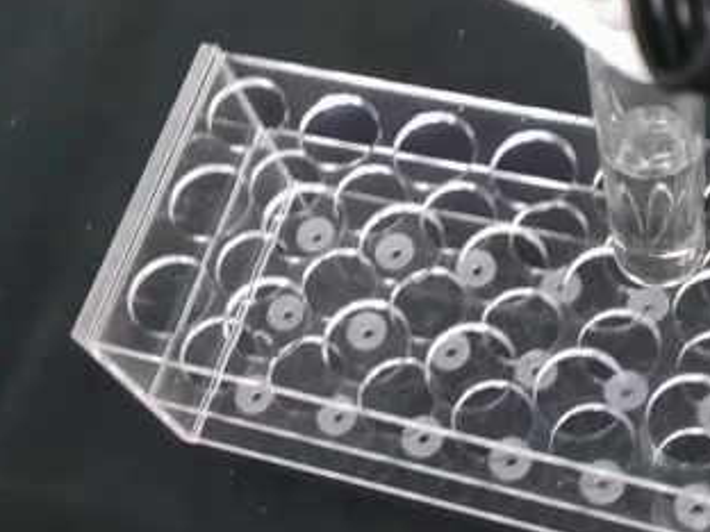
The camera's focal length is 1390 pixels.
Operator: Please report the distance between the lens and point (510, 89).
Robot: 0.396 m, roughly.
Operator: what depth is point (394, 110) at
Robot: It's 0.337 m away.
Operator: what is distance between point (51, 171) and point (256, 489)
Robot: They're about 0.120 m apart.
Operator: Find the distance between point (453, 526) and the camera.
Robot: About 0.347 m.
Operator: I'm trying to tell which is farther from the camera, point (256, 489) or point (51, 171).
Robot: Probably point (51, 171).
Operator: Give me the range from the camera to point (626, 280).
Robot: 0.359 m or so.
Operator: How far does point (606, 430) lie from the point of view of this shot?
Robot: Its depth is about 0.347 m.
